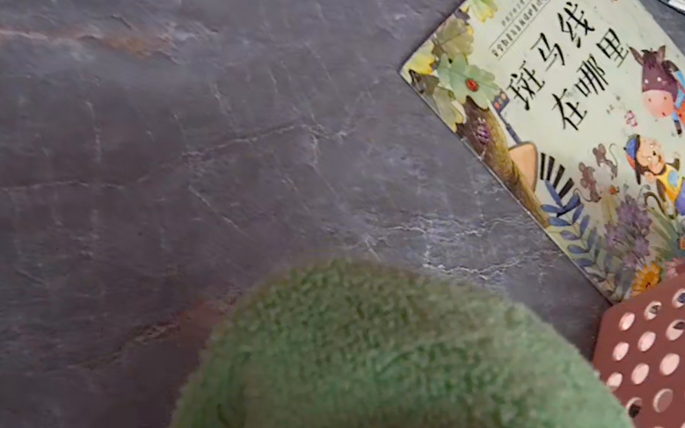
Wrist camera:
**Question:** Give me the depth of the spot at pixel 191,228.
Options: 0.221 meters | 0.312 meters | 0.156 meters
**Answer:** 0.221 meters

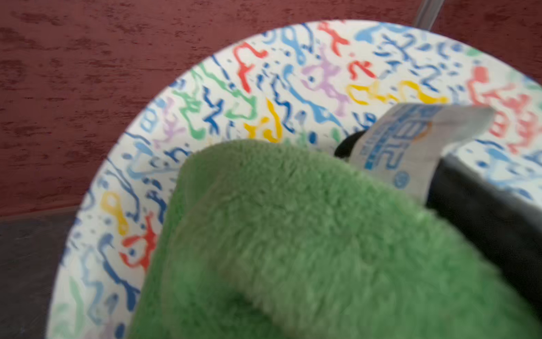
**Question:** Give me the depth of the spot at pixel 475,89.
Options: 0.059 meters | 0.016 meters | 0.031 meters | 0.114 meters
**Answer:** 0.114 meters

